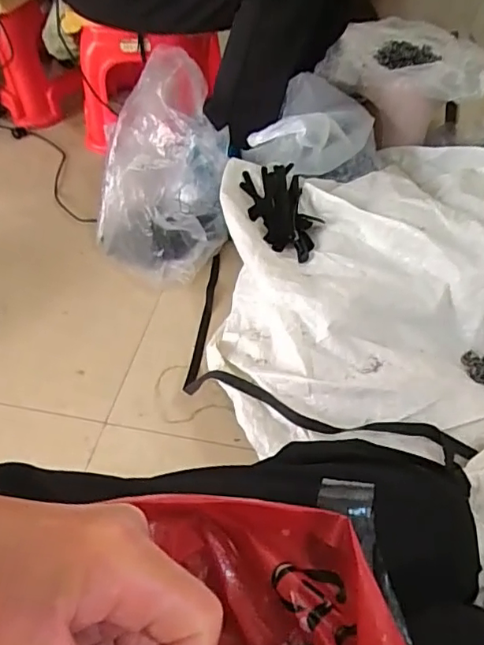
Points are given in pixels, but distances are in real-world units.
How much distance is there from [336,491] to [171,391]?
58.2 cm

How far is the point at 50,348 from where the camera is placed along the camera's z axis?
34.54 inches

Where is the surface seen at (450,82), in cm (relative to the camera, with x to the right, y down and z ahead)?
(40.1, -46.2, 99.4)

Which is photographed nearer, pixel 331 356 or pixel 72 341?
pixel 331 356

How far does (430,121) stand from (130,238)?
27.03 inches

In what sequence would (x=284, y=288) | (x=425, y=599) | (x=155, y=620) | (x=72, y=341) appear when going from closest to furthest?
(x=155, y=620) → (x=425, y=599) → (x=284, y=288) → (x=72, y=341)

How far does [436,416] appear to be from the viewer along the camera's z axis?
598 millimetres

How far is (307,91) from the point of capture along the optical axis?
1012 millimetres

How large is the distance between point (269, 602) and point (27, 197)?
105.7 centimetres

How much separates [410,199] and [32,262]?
68.5 cm

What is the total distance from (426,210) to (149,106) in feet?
1.705

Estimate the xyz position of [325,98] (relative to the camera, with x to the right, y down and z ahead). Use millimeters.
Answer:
(163, -435, 1019)

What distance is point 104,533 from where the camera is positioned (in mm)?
179

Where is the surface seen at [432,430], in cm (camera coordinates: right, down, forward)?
(21.2, 12.0, 59.2)

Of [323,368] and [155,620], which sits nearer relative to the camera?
[155,620]

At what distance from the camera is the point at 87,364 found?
865 mm

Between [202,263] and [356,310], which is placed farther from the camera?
[202,263]

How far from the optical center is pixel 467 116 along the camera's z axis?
4.052 ft

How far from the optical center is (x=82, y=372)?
0.862 m

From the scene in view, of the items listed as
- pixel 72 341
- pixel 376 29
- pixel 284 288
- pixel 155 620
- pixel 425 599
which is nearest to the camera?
pixel 155 620

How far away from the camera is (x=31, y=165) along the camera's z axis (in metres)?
1.206

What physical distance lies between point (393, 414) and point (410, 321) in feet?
0.466

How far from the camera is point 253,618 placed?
28.2 cm
